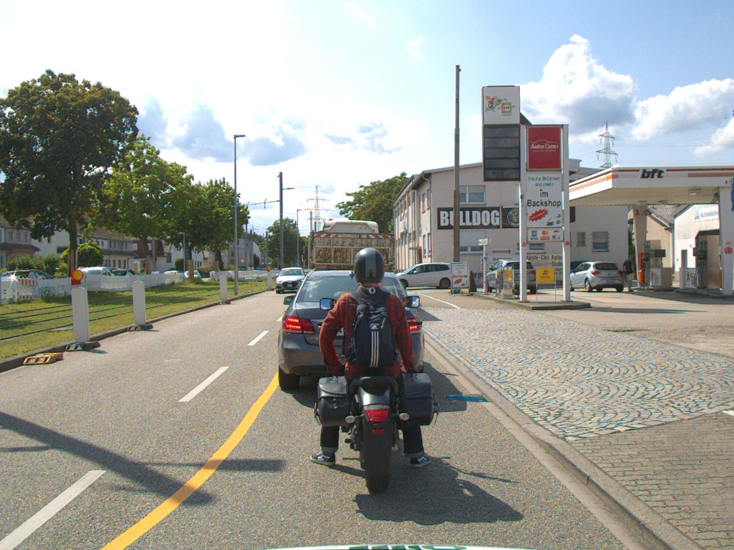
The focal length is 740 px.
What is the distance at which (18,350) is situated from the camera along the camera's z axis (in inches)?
554

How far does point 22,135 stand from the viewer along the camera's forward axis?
1532 inches

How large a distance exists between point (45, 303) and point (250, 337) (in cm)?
2204

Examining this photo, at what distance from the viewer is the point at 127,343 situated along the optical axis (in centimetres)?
1574

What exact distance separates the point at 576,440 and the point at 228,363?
6.88 m

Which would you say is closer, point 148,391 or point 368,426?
point 368,426

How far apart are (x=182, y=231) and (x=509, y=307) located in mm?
54322

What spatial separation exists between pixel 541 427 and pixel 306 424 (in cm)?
226

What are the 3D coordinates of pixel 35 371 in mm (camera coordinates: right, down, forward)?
(-5317, 1464, 11887)

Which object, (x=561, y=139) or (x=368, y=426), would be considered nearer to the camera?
(x=368, y=426)

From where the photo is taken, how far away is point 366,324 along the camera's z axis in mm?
5176

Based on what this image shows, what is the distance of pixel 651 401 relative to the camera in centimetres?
810

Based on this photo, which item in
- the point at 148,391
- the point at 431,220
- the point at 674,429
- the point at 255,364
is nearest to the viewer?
the point at 674,429

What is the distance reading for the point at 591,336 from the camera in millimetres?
14789

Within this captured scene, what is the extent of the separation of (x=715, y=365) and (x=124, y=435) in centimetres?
799

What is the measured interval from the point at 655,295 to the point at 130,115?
95.4 feet

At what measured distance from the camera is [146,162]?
193 ft

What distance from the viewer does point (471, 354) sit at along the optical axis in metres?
12.9

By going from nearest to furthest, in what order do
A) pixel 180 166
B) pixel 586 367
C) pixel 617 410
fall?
pixel 617 410 → pixel 586 367 → pixel 180 166

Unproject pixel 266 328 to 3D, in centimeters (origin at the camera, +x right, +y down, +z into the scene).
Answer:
(-247, 125, 1823)

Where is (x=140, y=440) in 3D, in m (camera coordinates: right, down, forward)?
(-2.04, 1.42, 6.66)

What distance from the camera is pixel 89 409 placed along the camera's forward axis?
27.3ft

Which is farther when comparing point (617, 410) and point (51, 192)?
point (51, 192)
